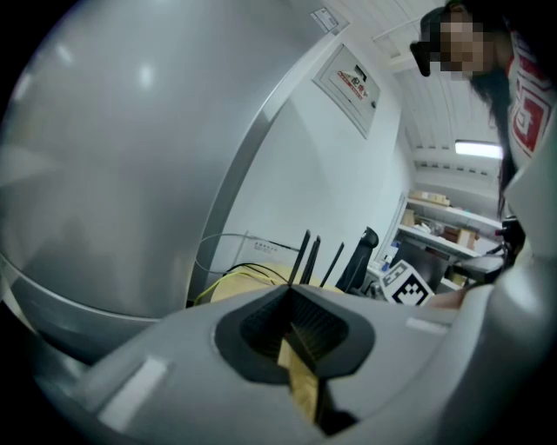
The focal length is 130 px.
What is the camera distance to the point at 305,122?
1.577ft

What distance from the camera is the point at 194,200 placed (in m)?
0.149

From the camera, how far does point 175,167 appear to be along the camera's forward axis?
0.122 m

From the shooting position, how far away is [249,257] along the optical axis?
54.7 centimetres

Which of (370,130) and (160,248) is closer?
(160,248)

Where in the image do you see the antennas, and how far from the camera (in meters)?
(311,262), 0.197 meters

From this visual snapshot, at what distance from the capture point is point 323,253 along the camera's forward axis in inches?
28.85

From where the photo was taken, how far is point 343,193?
2.194 feet

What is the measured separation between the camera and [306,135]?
50.2cm

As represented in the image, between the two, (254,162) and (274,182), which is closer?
(254,162)

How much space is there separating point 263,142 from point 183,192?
410 mm

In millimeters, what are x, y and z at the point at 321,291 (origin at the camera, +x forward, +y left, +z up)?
(94, -31, -56)

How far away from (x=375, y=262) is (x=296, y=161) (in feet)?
5.330

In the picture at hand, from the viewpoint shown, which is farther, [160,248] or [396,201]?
[396,201]

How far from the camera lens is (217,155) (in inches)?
5.73

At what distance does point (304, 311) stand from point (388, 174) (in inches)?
68.05

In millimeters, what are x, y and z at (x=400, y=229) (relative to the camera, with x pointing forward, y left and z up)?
(1457, -1643, -125)

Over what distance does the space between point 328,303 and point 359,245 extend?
117.0cm
